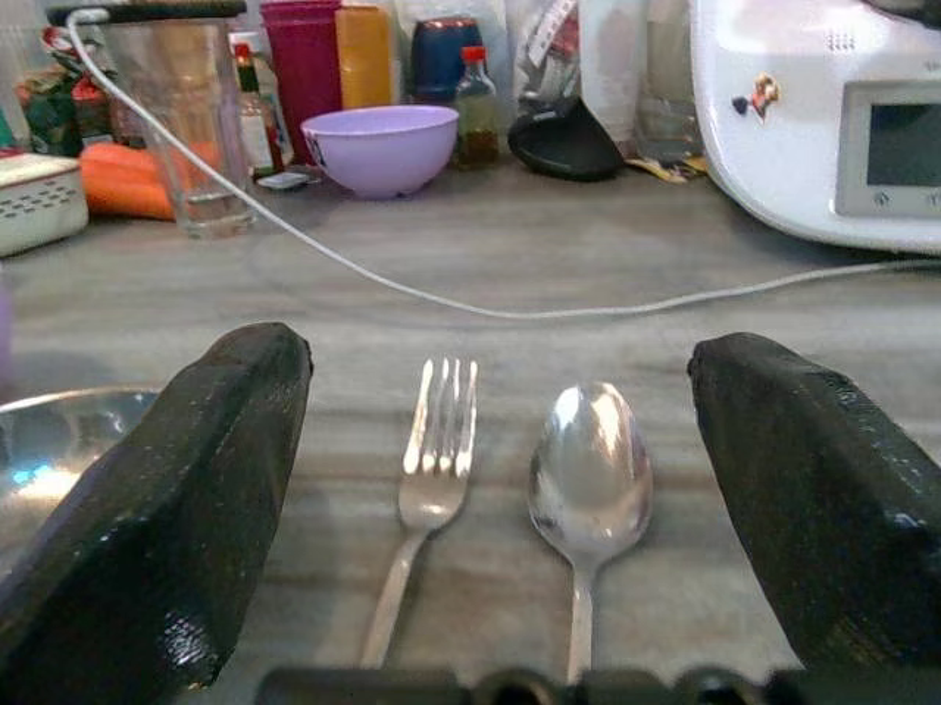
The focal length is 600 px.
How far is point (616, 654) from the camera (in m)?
0.151
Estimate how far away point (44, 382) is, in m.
0.282
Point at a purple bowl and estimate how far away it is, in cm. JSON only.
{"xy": [380, 153], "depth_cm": 48.7}
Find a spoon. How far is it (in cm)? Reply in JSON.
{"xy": [590, 470], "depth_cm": 18.8}
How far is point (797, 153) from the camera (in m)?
0.348
